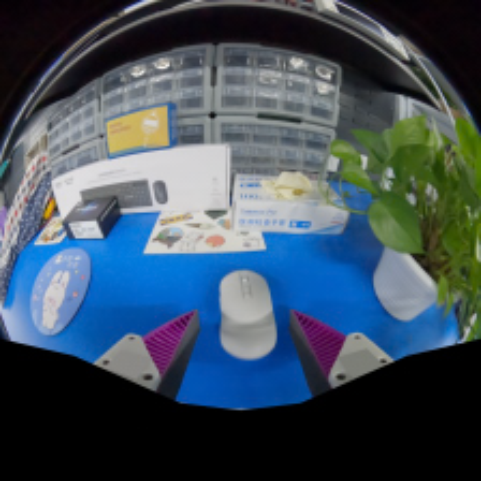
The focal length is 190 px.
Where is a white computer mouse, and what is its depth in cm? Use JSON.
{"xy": [248, 325], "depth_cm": 18.0}
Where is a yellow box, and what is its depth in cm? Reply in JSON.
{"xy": [153, 127], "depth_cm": 27.1}
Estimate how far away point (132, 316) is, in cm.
20.1
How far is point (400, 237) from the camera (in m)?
0.130
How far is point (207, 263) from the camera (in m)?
0.283
